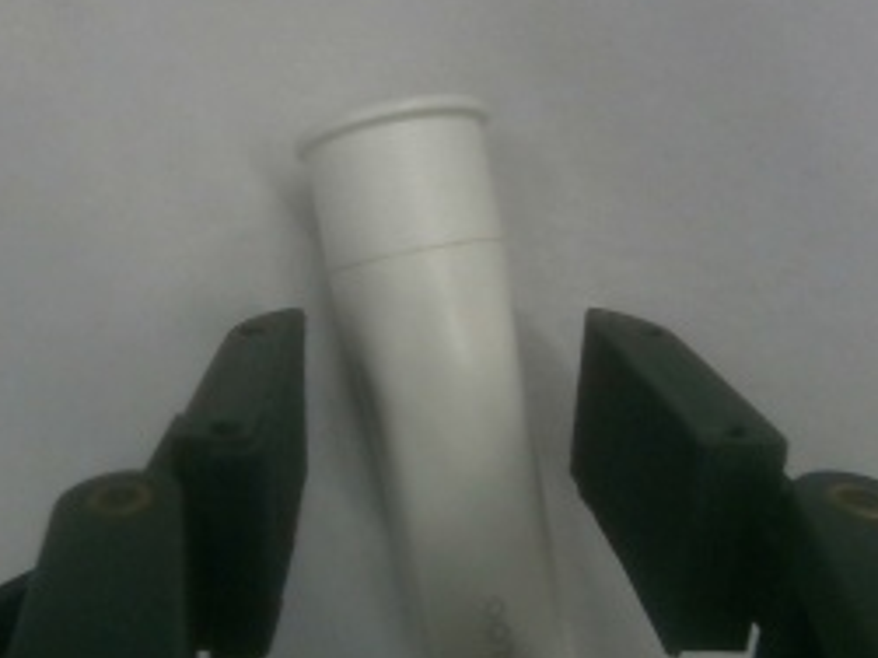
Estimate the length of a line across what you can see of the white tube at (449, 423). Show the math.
Actual span ≈ 1.9 cm
Opposite edges: (377, 436), (522, 412)
Span in the image = √((522 − 377)² + (436 − 412)²) = 147 px
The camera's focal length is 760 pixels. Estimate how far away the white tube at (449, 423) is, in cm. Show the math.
Distance from the camera = focal length × actual span ÷ span in the image = 760 × 1.9 ÷ 147 = 9.8 cm
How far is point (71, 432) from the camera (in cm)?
12.0
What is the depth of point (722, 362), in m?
0.126
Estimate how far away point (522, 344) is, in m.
0.124
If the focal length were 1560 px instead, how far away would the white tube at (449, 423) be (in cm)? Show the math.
Distance from the camera = focal length × actual span ÷ span in the image = 1560 × 1.9 ÷ 147 = 20.2 cm
